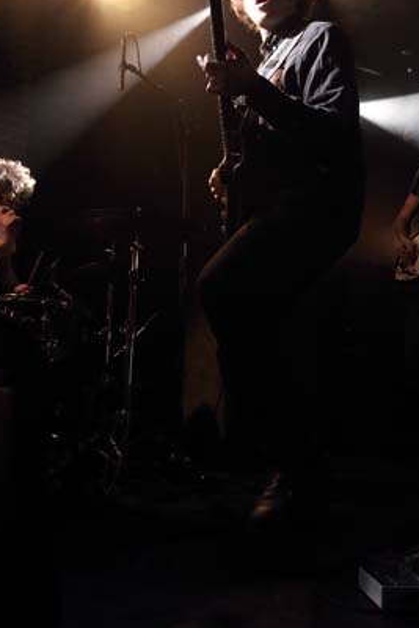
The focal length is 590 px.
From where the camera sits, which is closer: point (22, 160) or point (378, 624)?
point (378, 624)

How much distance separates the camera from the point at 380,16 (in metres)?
5.33

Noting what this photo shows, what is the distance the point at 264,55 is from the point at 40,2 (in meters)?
3.67

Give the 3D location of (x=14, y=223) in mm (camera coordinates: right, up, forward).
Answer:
(-1225, 573, 3696)

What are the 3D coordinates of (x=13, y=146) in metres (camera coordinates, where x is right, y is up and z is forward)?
(-1.73, 1.48, 5.14)

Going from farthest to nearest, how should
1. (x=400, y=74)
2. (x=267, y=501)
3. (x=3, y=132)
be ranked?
(x=400, y=74), (x=3, y=132), (x=267, y=501)

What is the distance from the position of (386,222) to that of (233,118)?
14.1 feet

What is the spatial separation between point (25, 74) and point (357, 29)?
315 cm

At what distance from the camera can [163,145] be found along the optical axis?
5.72 m

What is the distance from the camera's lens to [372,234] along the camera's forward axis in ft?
20.0

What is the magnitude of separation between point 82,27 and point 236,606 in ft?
17.8

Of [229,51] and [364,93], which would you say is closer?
[229,51]

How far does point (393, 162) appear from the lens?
242 inches

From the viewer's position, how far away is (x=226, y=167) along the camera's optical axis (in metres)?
2.23

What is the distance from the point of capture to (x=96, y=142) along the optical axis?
18.3 ft

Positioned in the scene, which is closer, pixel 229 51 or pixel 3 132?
pixel 229 51

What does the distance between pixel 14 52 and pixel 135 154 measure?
1.38 metres

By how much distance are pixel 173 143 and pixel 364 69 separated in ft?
7.17

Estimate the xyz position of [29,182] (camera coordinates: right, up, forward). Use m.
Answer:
(-1.29, 0.94, 4.17)

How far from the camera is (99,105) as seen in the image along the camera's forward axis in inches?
221

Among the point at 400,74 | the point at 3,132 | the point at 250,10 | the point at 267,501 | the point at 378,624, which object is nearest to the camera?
the point at 378,624

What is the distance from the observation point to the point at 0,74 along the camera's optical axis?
5059mm

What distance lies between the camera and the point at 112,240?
3.83 metres
